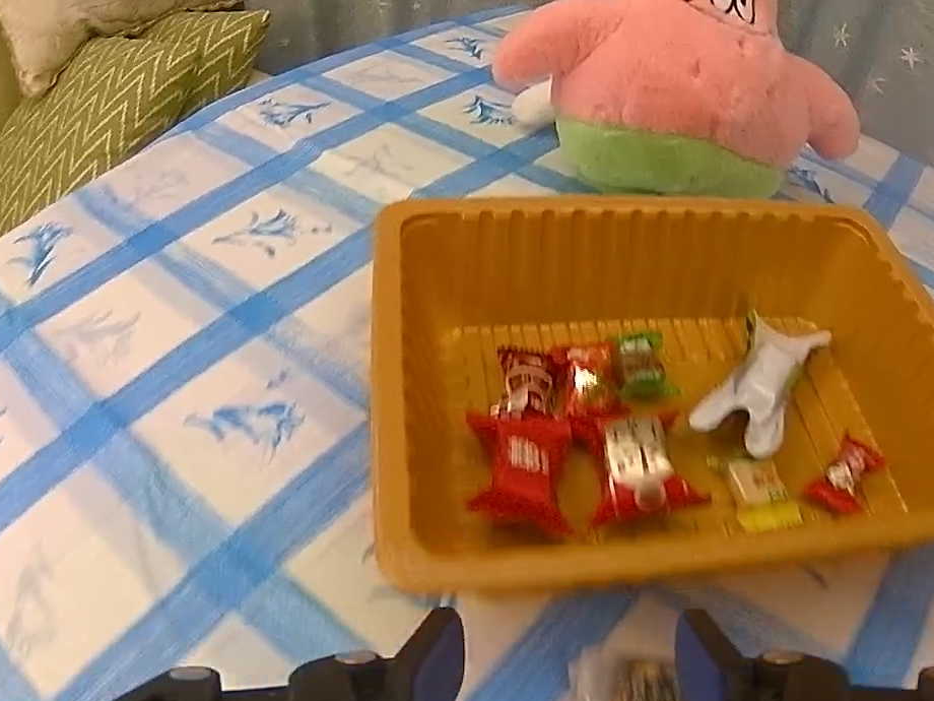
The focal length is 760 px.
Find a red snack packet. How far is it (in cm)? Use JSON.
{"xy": [641, 478], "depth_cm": 30.8}
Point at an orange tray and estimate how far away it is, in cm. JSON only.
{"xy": [471, 280], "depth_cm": 38.0}
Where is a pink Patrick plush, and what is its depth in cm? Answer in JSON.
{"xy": [680, 92], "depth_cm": 40.6}
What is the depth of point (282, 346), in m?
0.373
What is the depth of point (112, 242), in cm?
41.2
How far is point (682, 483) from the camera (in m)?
0.310
